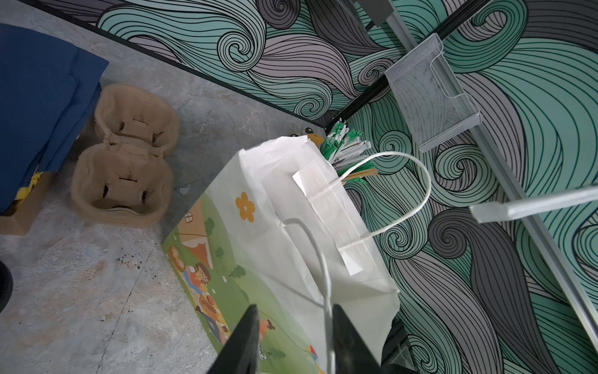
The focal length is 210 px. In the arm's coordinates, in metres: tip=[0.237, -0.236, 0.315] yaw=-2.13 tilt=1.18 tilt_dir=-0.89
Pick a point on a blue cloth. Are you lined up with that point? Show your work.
Blue cloth: at (50, 74)
Where the gripper would land if lowered straight down: (154, 335)
Offset right in the image ≈ -0.221 m
Offset up in the image ≈ 0.265 m
Image right, in the arm's axes = (cos(yaw), sin(yaw)) = (cos(-2.13), sin(-2.13)) = (-0.531, -0.848)
Image up, in the arm's axes = (-sin(yaw), cos(yaw)) = (0.848, -0.531)
Move = offset right · image right + offset up · image up = -0.221 · (-0.531, -0.848) + 0.265 · (0.848, -0.531) = (0.342, 0.047) m
New position = tip + move = (0.237, -0.236) + (0.342, 0.047) = (0.579, -0.189) m
Distance to move = √(0.342² + 0.047²) = 0.345 m
Lined up (within 0.02 m)? 0.345 ≥ 0.02, so no
